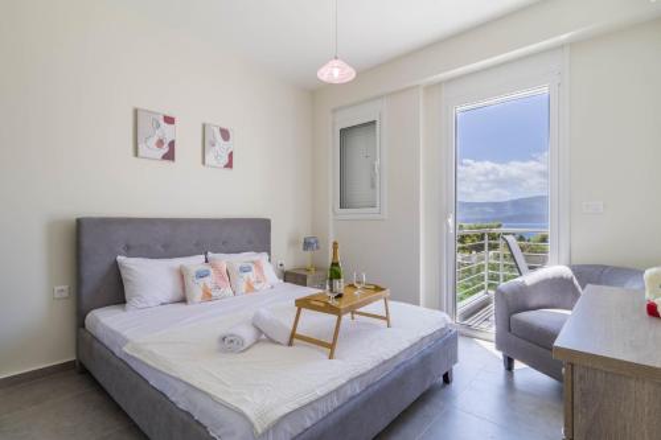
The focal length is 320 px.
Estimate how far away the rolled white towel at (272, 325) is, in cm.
178.6
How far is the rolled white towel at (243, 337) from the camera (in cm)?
166.6
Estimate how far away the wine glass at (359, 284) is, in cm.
212.7
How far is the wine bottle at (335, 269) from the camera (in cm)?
201.6
